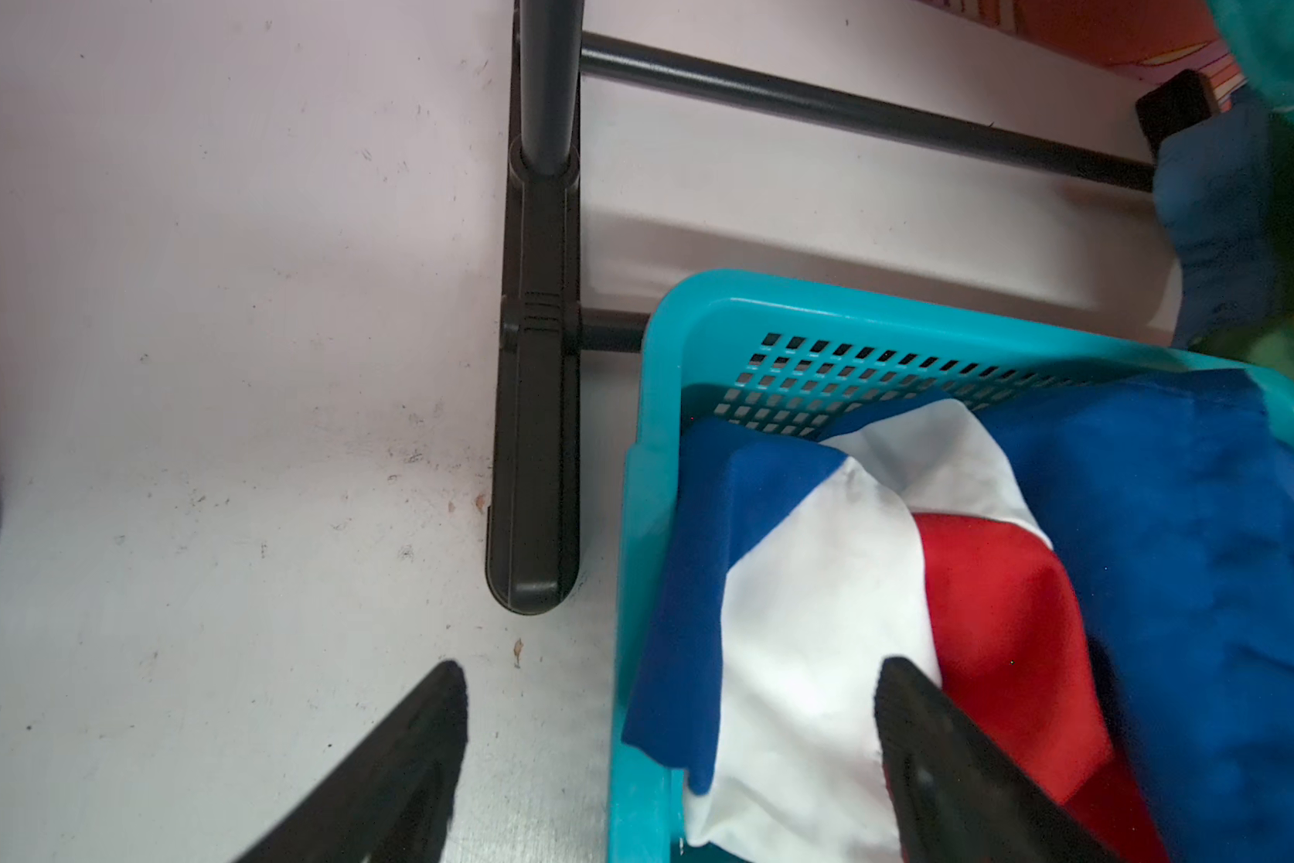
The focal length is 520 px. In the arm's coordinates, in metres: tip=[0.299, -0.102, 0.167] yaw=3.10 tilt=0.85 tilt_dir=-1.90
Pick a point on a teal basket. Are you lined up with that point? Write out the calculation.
Teal basket: pixel (769, 352)
Spot straight below the gripper: (614, 659)
Error right in the picture ≈ 0.063 m
Error up in the picture ≈ 0.101 m
Picture right, in the arm's axes = (cos(yaw), sin(yaw)) = (cos(3.10), sin(3.10)) = (-0.999, 0.042)
Picture up, in the arm's axes = (-sin(yaw), cos(yaw)) = (-0.042, -0.999)
Move = error right × picture right + error up × picture up = 0.063 × (-0.999, 0.042) + 0.101 × (-0.042, -0.999) = (-0.067, -0.098) m
Goal = tip + move = (0.299, -0.102) + (-0.067, -0.098) = (0.232, -0.200) m
Distance to move = √((-0.067)² + (-0.098)²) = 0.119 m
Lined up (within 0.02 m)? 0.119 ≥ 0.02, so no
